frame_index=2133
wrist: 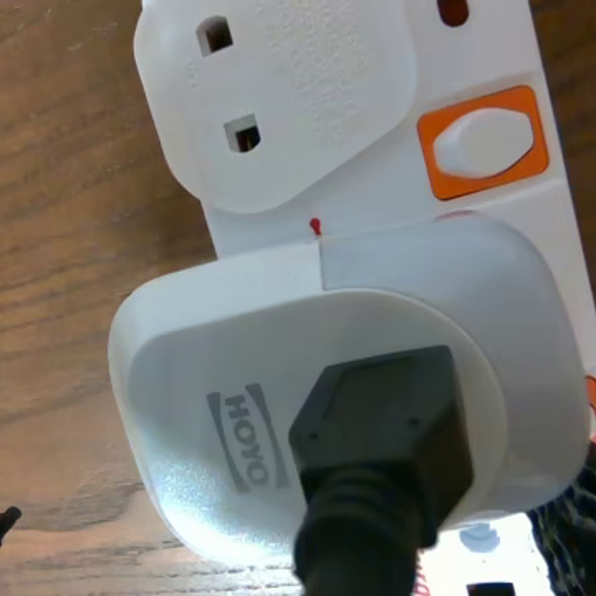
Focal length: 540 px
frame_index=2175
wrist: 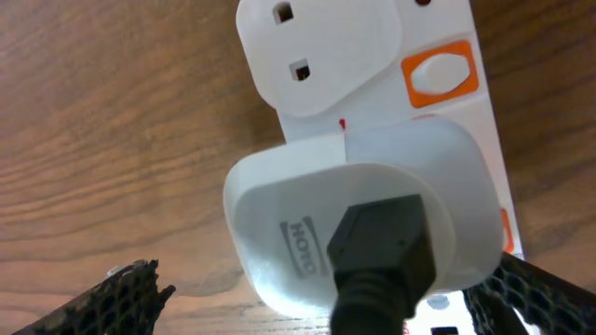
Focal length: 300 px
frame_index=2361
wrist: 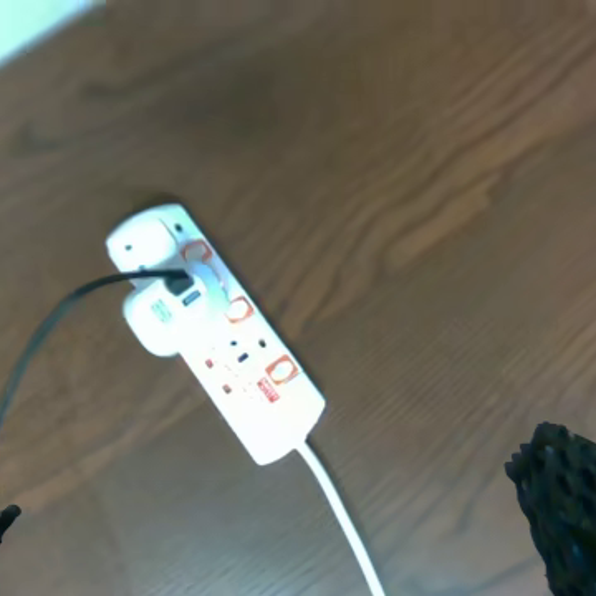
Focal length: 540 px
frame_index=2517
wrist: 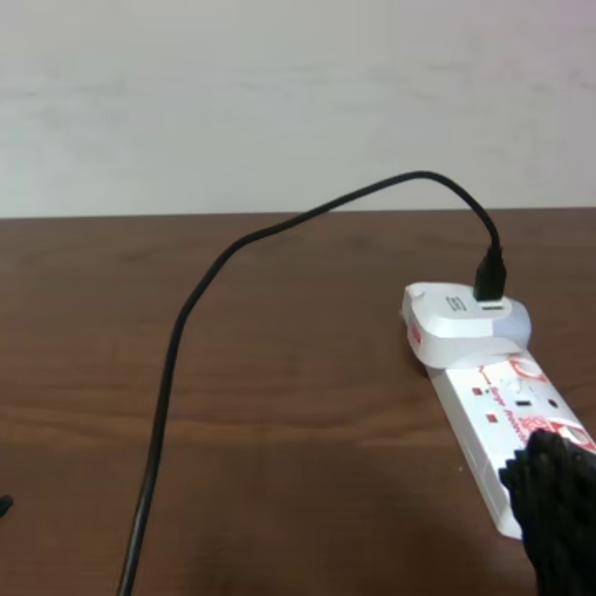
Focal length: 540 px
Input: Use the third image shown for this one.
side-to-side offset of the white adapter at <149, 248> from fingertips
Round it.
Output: left by 0.06 meters
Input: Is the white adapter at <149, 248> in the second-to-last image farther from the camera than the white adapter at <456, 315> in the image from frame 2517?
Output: yep
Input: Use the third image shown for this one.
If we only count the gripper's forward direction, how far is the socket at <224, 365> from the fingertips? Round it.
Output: approximately 0.26 meters
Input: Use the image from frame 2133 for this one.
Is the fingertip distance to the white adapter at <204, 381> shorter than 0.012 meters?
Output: nope
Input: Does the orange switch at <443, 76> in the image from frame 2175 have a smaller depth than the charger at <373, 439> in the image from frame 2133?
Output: nope
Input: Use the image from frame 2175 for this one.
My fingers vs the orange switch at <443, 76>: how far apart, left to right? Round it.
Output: right by 0.04 meters
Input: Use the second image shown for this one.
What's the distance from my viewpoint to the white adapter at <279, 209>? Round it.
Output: approximately 0.08 meters
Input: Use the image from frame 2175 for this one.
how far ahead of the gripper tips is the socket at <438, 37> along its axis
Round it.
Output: approximately 0.02 meters
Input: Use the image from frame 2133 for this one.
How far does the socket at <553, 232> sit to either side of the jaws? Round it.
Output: right by 0.06 meters
